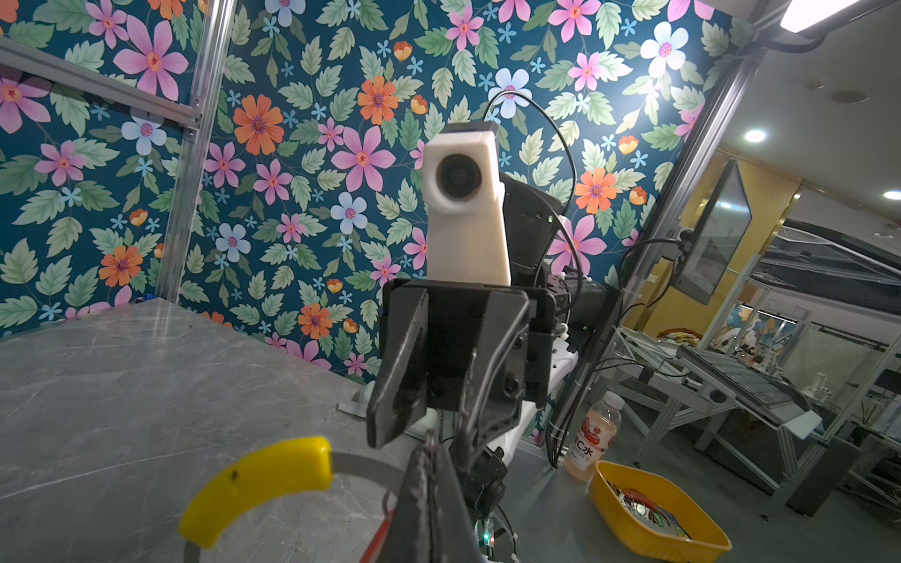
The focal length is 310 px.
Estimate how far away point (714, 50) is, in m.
0.612
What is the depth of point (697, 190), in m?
0.669
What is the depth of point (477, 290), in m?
0.172
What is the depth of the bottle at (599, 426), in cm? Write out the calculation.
True size ~ 19.8 cm
Endpoints: (574, 476), (616, 394)
Size in pixels = sqrt((616 - 574)**2 + (476 - 394)**2) = 92 px
Distance = focal length * true size / size in pixels = 310 * 19.8 / 92 = 66.7 cm
